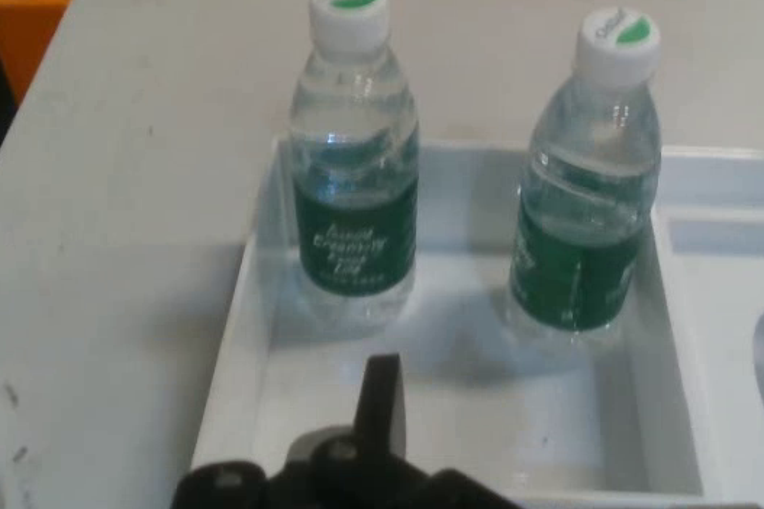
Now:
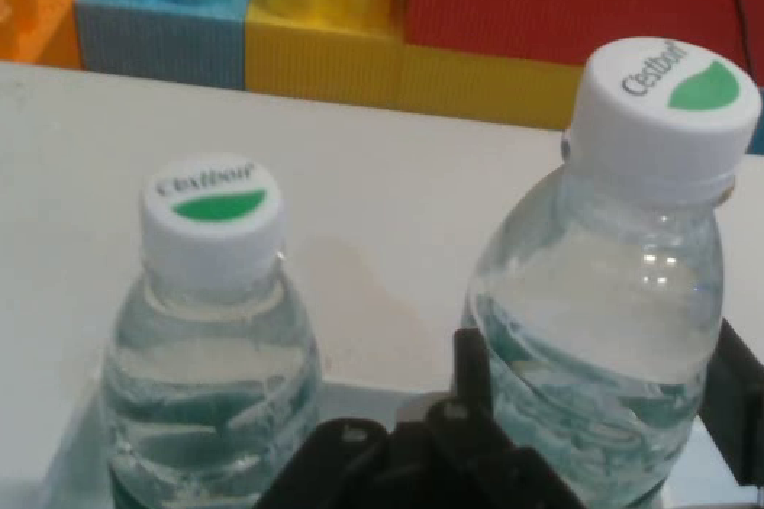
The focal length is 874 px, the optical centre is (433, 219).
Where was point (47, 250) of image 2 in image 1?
[204, 103]
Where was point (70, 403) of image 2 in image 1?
[244, 196]
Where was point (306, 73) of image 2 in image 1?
out of view
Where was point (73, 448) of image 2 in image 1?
[268, 188]
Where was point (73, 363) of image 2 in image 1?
[240, 172]
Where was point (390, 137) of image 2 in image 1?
[443, 1]
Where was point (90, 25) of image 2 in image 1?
out of view
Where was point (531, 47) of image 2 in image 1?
out of view
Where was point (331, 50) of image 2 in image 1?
out of view
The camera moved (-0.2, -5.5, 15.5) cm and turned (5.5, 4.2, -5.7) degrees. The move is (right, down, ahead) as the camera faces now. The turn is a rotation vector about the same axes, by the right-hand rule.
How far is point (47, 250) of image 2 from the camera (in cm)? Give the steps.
Same point in image 1: (204, 103)
Lens distortion: small
With the camera's turn undone = (204, 103) rotated by (-5.5, -4.2, 5.7) degrees = (145, 160)
Shift in x = 145 - 47 = 98 px
Pixels from centre = 145 - 433 = -288 px
Depth = (focal length × move right - pixels from centre × move ahead) / shift = (874 × (-0.2) - (-288) × 15.5) / 98 = (-174.8 - (-4464)) / 98 = 4289.2 / 98 = 43.8 cm
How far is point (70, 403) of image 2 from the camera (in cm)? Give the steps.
Same point in image 1: (244, 196)
Lens distortion: small
With the camera's turn undone = (244, 196) rotated by (-5.5, -4.2, 5.7) degrees = (175, 258)
Shift in y = 258 - 403 = -145 px
Pixels from centre = 258 - 219 = 39 px
Depth = (focal length × move down - pixels from centre × move ahead) / shift = (874 × (-5.5) - 39 × 15.5) / (-145) = (-4807 - 604.5) / (-145) = -5411.5 / (-145) = 37.3 cm
